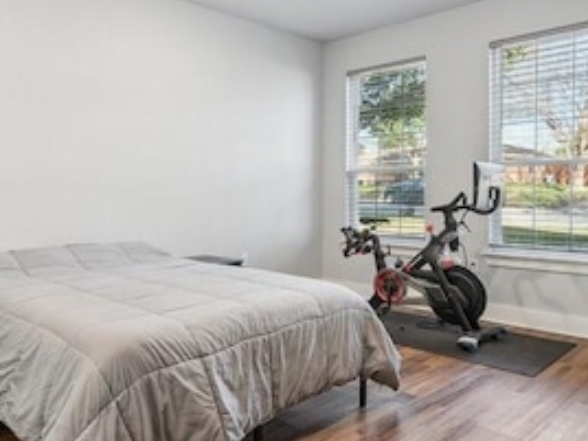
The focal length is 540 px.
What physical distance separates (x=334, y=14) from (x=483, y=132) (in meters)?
1.78

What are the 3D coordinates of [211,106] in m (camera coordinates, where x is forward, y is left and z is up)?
(4.93, 0.79, 1.05)

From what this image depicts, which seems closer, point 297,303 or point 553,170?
point 297,303

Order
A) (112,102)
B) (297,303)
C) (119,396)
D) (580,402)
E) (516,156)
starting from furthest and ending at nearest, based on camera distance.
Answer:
(516,156)
(112,102)
(580,402)
(297,303)
(119,396)

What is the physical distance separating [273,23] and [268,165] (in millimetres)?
1419

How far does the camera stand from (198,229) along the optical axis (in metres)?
4.84

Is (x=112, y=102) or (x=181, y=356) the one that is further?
(x=112, y=102)

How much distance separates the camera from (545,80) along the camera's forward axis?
15.6ft

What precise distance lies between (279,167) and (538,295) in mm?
2680

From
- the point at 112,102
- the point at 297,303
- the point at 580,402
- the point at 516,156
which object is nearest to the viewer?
the point at 297,303

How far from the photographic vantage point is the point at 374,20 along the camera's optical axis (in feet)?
17.9

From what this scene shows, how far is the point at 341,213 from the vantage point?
6.13m

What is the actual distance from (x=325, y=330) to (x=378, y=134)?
11.9ft

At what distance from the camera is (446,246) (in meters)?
4.65

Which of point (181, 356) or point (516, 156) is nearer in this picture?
point (181, 356)

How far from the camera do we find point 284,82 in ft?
18.7

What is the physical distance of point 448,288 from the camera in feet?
14.3

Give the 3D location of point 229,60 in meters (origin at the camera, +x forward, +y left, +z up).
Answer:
(5.09, 0.65, 1.52)

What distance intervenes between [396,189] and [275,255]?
1.44 meters

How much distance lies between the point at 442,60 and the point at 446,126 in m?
0.63

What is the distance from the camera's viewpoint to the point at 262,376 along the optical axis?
2.29 meters

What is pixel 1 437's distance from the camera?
2.45 m

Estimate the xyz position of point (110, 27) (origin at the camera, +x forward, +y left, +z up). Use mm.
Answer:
(4131, 1464, 1515)
